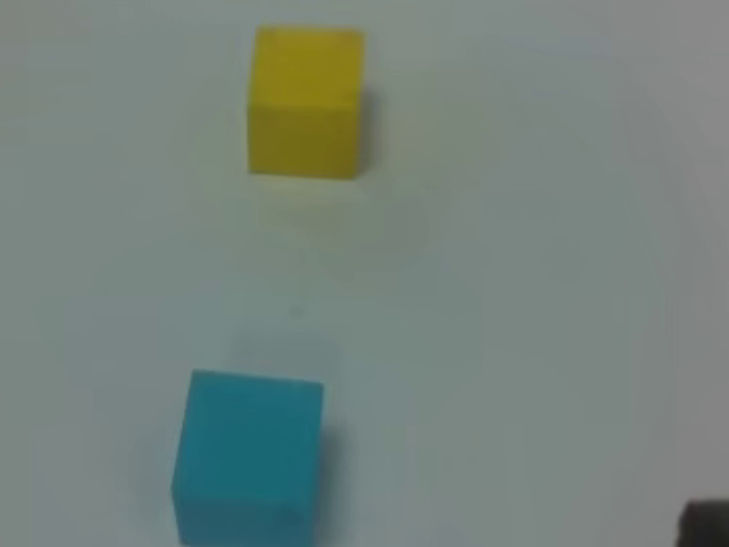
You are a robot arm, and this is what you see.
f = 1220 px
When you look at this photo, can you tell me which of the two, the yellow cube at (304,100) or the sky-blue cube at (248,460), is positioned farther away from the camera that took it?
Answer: yellow cube
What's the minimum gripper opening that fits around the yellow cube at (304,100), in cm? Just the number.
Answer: 4.0
